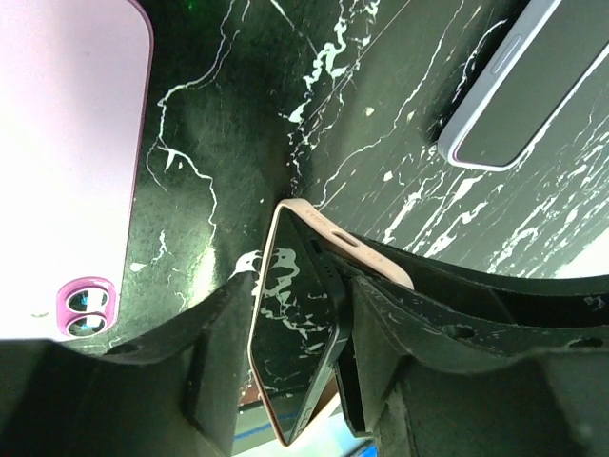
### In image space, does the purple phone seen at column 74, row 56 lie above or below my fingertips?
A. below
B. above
B.

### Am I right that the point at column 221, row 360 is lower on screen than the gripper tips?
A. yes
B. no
A.

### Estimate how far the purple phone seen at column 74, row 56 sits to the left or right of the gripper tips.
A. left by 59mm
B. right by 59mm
A.

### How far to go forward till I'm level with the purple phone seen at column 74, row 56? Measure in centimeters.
1.5cm

